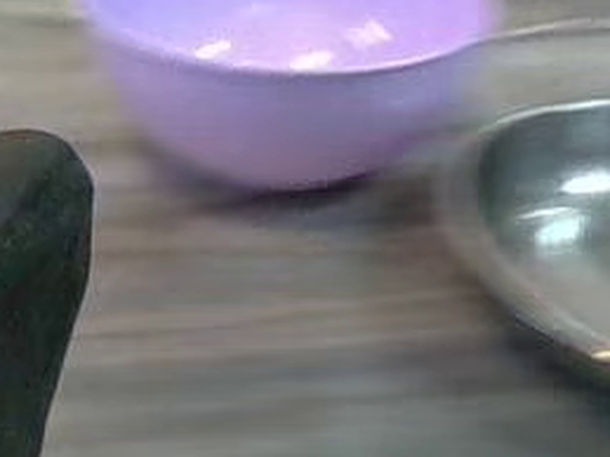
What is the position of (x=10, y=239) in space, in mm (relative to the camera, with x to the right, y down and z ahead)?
(-24, 1, 79)

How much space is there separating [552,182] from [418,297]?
6.9 centimetres

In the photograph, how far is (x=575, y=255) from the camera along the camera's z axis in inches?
12.13

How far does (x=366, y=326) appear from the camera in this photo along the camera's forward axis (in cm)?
28.4

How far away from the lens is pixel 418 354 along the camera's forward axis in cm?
27.4

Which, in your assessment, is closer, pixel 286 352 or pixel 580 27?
pixel 286 352

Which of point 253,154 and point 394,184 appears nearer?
point 253,154

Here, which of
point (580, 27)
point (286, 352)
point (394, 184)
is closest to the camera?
point (286, 352)

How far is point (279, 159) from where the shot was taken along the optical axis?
0.305 m

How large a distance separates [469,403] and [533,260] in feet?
0.203

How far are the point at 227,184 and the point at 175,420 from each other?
0.373 ft

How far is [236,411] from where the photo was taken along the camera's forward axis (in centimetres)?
25.4

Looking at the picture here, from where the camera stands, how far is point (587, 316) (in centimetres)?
28.4

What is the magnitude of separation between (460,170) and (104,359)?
0.122 metres

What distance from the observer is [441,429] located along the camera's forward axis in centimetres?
25.2

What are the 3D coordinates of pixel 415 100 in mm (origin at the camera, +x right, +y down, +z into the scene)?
(35, -40, 299)

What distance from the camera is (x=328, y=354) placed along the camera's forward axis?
273 millimetres

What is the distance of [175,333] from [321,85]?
0.082m

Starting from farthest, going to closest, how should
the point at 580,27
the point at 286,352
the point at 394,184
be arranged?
the point at 580,27 > the point at 394,184 > the point at 286,352

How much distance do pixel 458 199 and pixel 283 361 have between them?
0.233 feet

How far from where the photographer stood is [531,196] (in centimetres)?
32.0

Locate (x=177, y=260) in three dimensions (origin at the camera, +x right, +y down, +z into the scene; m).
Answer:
(-0.040, 0.010, 0.307)
